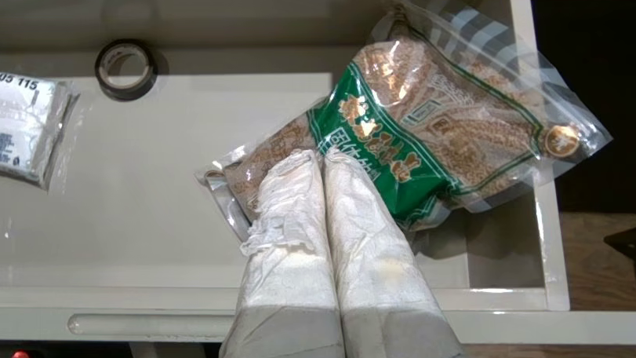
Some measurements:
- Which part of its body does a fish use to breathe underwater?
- Its gills
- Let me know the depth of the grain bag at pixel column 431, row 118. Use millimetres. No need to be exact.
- 396 mm
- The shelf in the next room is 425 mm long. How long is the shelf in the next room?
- The shelf in the next room is 425 mm long.
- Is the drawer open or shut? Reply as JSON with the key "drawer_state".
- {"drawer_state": "open"}
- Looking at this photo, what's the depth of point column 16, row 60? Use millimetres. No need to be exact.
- 527 mm
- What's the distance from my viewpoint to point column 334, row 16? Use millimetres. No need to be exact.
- 486 mm
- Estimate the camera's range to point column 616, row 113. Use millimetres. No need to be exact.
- 962 mm
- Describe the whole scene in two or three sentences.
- A gripper with two white-wrapped fingers reaches down over an open, light-coloured drawer. Inside the drawer are a clear and green bag of brown, grainy contents, a dark roll of tape, and a small white packet at the left edge. Dark wood flooring shows at the lower right.
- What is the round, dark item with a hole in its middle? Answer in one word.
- Tape
